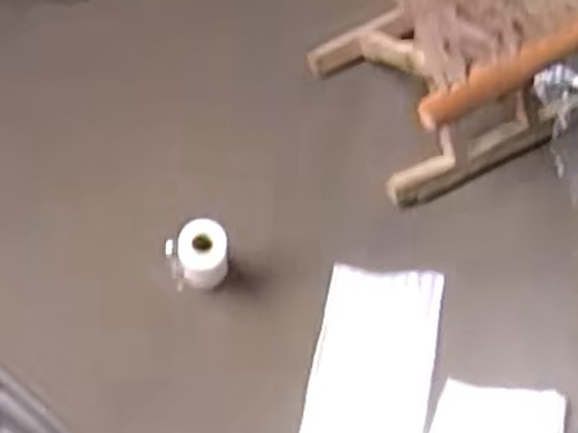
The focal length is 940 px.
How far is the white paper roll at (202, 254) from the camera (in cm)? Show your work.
Edge pixels: (202, 217), (202, 289)
Actual size ≈ 8.5 cm
Size in the image = 289 - 217 = 72 px
Distance from the camera = focal length × actual size / size in the image = 940 × 8.5 / 72 = 111.0 cm
